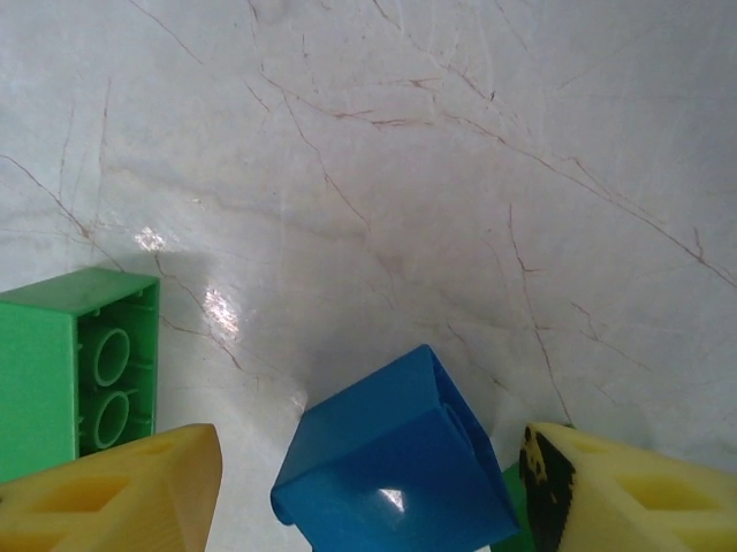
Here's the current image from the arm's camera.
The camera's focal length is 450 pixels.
Operator: If you flipped this picture across its horizontal axis, on which side of the green brick at pixel (76, 385) would the blue brick at pixel (397, 461) be: right or left?
Robot: right
Operator: Suppose you stand behind the camera facing the same way. Which shoulder, left or right, is the green brick at pixel (76, 385) farther from?
Robot: right
